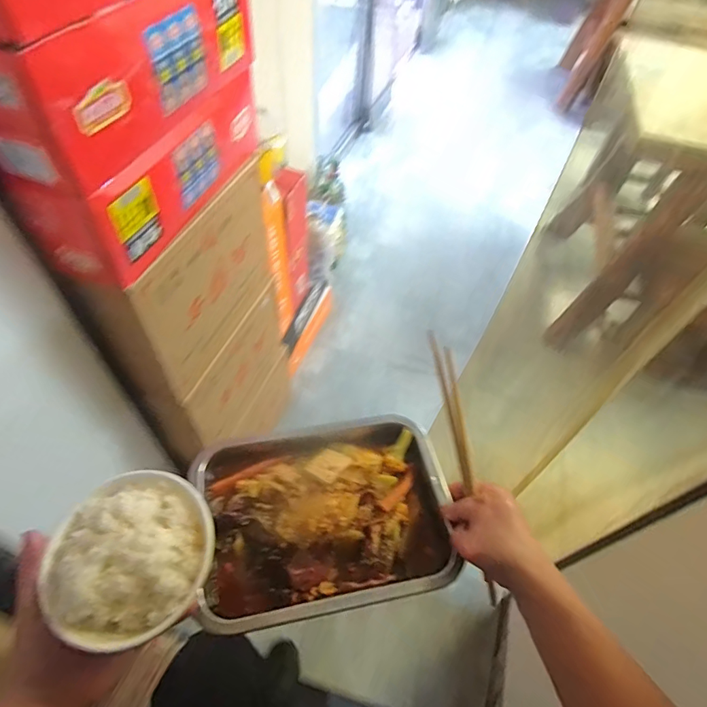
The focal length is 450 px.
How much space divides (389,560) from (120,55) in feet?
1.90

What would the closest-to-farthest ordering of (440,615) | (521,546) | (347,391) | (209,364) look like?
(521,546), (209,364), (440,615), (347,391)

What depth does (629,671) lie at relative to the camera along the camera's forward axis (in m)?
0.33

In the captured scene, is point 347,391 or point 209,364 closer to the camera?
point 209,364

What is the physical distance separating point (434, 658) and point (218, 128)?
1239 mm

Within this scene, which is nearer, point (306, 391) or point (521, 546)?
point (521, 546)

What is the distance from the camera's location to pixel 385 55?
8.070 ft

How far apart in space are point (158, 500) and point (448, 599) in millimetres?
986

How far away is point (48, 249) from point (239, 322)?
40.2cm

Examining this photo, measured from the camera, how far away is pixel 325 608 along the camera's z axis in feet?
1.32

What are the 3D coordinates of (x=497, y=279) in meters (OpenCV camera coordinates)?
(0.610, -0.316, 1.903)

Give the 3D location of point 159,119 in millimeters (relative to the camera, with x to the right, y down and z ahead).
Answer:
(-229, -277, 531)

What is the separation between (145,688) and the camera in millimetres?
633

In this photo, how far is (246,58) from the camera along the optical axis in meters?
0.68

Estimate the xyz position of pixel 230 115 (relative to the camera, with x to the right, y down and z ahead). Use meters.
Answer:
(-0.188, -0.361, 0.683)

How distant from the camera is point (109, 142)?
0.47 metres

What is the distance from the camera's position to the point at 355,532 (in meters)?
0.44

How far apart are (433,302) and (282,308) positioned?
74.5 cm

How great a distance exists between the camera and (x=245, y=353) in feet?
3.25

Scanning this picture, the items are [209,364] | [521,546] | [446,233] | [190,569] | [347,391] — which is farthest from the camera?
[446,233]

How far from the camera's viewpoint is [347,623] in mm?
1110

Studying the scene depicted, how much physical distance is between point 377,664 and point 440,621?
0.18 meters
